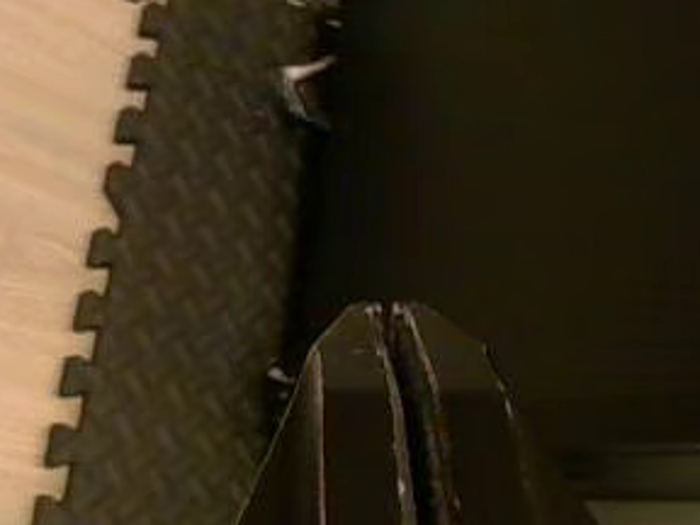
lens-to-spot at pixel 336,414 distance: 83 mm.
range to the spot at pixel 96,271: 816 mm.
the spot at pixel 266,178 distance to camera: 922 mm.
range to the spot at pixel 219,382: 853 mm.
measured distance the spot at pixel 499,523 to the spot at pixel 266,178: 859 mm.
